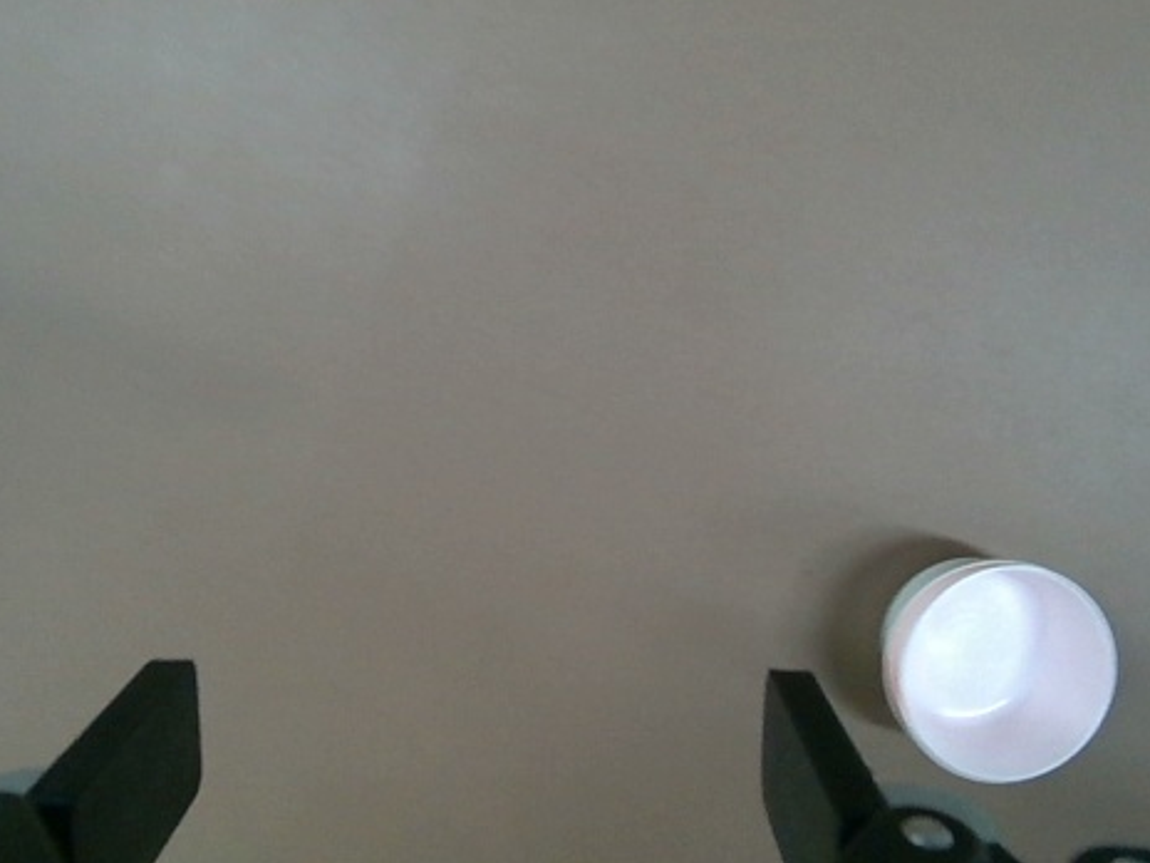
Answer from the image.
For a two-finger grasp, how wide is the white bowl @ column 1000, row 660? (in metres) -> 0.130 m
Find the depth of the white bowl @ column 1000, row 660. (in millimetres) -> 540 mm
